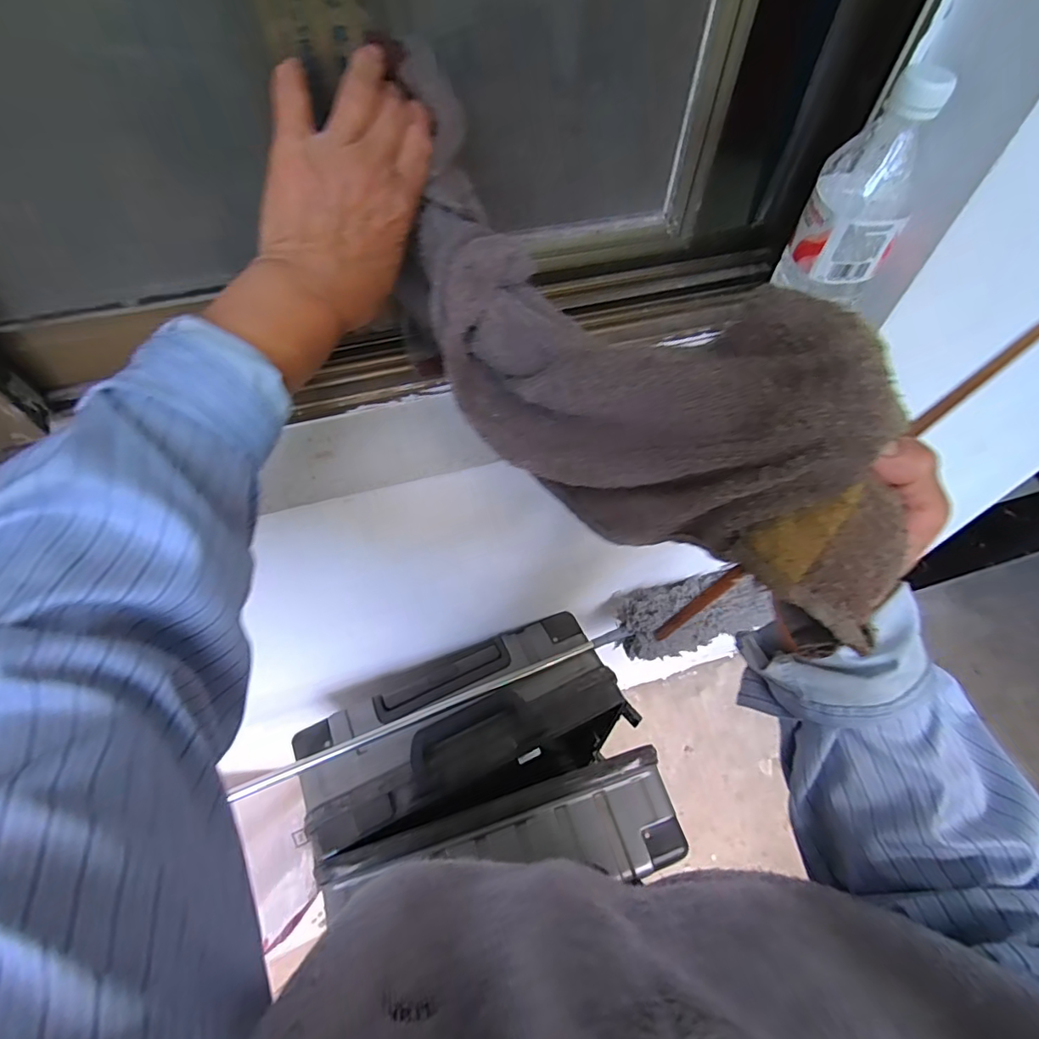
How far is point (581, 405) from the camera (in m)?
0.232
